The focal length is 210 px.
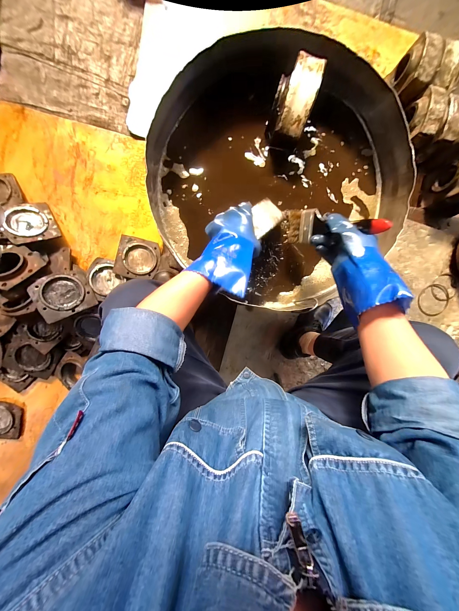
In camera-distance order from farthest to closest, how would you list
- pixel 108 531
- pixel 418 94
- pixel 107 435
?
pixel 418 94 → pixel 107 435 → pixel 108 531

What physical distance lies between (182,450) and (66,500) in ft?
0.296

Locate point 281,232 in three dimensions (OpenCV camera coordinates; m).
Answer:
(0.137, -0.192, 0.554)

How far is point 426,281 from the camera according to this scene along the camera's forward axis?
928mm

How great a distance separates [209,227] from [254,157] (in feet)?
0.831

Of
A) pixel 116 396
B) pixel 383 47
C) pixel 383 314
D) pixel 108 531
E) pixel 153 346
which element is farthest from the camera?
pixel 383 47

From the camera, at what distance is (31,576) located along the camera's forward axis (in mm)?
116

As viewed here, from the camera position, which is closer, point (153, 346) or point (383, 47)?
point (153, 346)

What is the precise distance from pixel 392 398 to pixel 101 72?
1.406 m

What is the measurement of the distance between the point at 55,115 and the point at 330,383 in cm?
137.2

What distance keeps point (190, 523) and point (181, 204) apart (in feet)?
1.853

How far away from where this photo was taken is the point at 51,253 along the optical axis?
85.2cm

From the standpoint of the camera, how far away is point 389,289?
0.298m

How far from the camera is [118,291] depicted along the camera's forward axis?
35.4cm

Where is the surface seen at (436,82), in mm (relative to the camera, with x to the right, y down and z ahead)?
(721, -777, 734)

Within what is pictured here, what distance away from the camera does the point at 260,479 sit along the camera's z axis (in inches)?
8.03

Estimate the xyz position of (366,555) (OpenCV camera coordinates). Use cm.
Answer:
(10.2, 18.6, 15.7)

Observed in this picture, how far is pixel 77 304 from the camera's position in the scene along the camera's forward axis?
2.516 ft

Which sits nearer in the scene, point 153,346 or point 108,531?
point 108,531

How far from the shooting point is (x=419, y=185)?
92.6 cm

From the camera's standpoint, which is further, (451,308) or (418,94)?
(451,308)

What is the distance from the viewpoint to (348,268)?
0.361 meters

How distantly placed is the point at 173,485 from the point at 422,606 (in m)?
0.176
